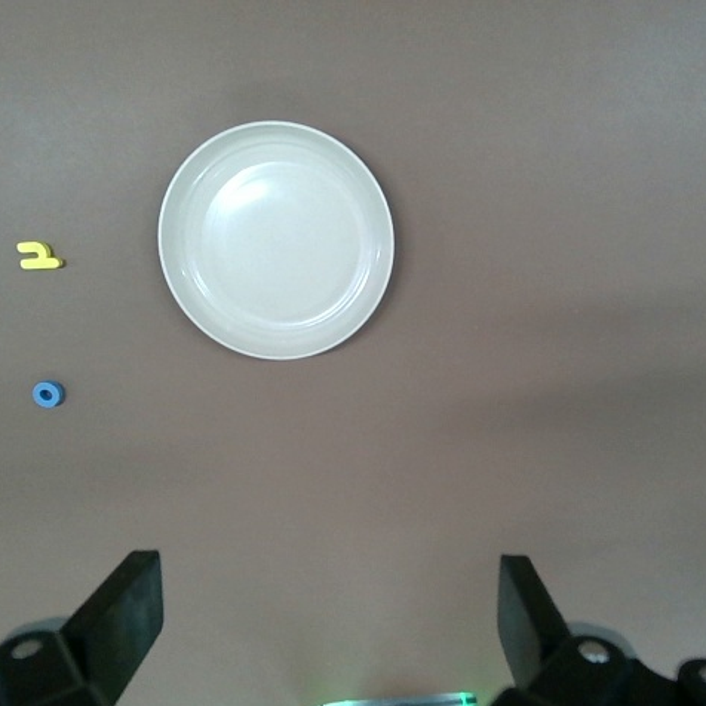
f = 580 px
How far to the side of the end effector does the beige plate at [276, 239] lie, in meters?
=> left by 0.070
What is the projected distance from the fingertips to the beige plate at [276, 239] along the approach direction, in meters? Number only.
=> 0.355
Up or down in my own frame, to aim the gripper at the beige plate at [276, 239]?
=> up
